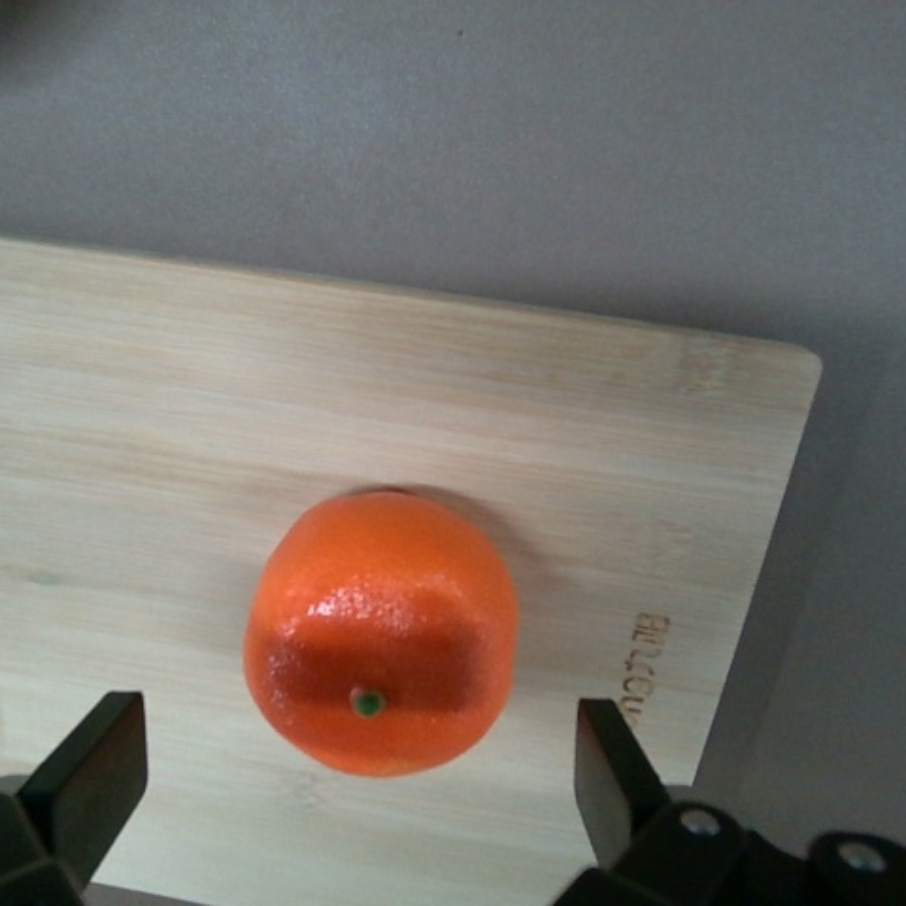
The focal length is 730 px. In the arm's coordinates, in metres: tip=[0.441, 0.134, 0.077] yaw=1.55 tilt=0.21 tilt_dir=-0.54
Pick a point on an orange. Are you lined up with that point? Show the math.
Orange: at (378, 646)
Spot straight below the gripper: (371, 699)
Gap right in the picture: about 0.002 m
Gap up in the picture: about 0.013 m
Picture right, in the arm's axes = (cos(yaw), sin(yaw)) = (cos(1.55), sin(1.55)) = (0.021, 1.000)
Picture up, in the arm's axes = (-sin(yaw), cos(yaw)) = (-1.000, 0.021)
Move = gap right * picture right + gap up * picture up = 0.002 * (0.021, 1.000) + 0.013 * (-1.000, 0.021) = (-0.013, 0.002) m
Goal = tip + move = (0.441, 0.134) + (-0.013, 0.002) = (0.428, 0.136) m
Length of the move = sqrt((-0.013)^2 + 0.002^2) = 0.013 m
Lined up (within 0.02 m)? 0.013 < 0.02, so yes
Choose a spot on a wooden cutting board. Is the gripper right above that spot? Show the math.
Wooden cutting board: at (140, 416)
Spot straight below the gripper: (371, 699)
Gap right in the picture: about -0.077 m
Gap up in the picture: about 0.058 m
Picture right, in the arm's axes = (cos(yaw), sin(yaw)) = (cos(1.55), sin(1.55)) = (0.021, 1.000)
Picture up, in the arm's axes = (-sin(yaw), cos(yaw)) = (-1.000, 0.021)
Move = gap right * picture right + gap up * picture up = -0.077 * (0.021, 1.000) + 0.058 * (-1.000, 0.021) = (-0.060, -0.076) m
Goal = tip + move = (0.441, 0.134) + (-0.060, -0.076) = (0.381, 0.058) m
Length of the move = sqrt((-0.060)^2 + (-0.076)^2) = 0.097 m
Lined up (within 0.02 m)? 0.097 >= 0.02, so no
